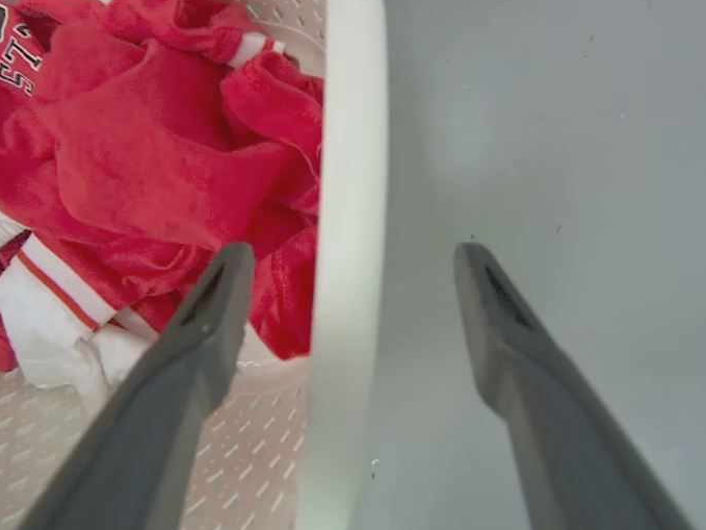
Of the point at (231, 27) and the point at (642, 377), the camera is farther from the point at (642, 377).
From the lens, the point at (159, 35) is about 18cm away.
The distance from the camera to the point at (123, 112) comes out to 17cm.
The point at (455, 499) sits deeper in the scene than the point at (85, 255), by 6cm.
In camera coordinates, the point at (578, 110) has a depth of 24cm.
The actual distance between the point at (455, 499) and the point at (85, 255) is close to 22cm.
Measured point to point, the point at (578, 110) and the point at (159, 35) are 19cm apart.
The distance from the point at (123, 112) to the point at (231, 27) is 5cm.
